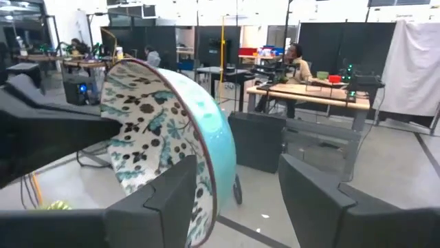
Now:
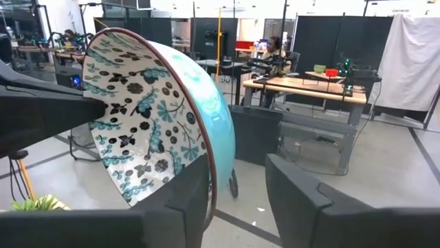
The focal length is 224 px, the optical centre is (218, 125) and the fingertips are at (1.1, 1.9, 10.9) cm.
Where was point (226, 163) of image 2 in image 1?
[227, 173]
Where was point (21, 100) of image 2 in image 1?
[48, 121]
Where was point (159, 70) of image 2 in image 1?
[168, 92]
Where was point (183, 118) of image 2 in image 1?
[191, 135]
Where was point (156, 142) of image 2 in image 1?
[166, 158]
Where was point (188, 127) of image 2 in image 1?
[195, 144]
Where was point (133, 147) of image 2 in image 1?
[145, 162]
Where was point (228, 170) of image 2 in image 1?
[230, 179]
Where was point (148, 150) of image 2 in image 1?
[159, 165]
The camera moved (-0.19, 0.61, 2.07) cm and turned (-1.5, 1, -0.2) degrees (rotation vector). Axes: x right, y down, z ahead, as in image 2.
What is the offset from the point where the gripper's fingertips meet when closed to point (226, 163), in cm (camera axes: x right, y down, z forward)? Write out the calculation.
Match in image 1: (227, 173)
Lens distortion: small
Without the rotation = (227, 173) rotated by (1.5, -1, 0.2) degrees = (223, 167)
Shift in y = 167 - 163 = 4 px, too small to triangulate
Depth by eye: about 11.1 cm
Right of the camera = (x - centre x) * depth / focal length = (226 - 218) * 11.1 / 224 = 0.4 cm
Down from the camera = (y - centre y) * depth / focal length = (163 - 125) * 11.1 / 224 = 1.9 cm
Offset = (right, down, depth) - fingertips = (0.4, 1.9, 11.1) - (1.1, 1.9, 10.9) = (-0.7, 0.0, 0.2) cm
If I closed now, would that point be between the fingertips? yes
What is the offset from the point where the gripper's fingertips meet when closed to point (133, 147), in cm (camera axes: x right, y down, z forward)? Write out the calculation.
Match in image 1: (145, 162)
Lens distortion: small
Without the rotation = (145, 162) rotated by (1.5, -1, 0.2) degrees = (141, 156)
Shift in y = 156 - 147 = 9 px, too small to triangulate
Depth by eye: about 18.1 cm
Right of the camera = (x - centre x) * depth / focal length = (133 - 218) * 18.1 / 224 = -6.9 cm
Down from the camera = (y - centre y) * depth / focal length = (147 - 125) * 18.1 / 224 = 1.8 cm
Offset = (right, down, depth) - fingertips = (-6.9, 1.8, 18.1) - (1.1, 1.9, 10.9) = (-8.0, -0.1, 7.2) cm
If I closed now, would that point be between the fingertips? no
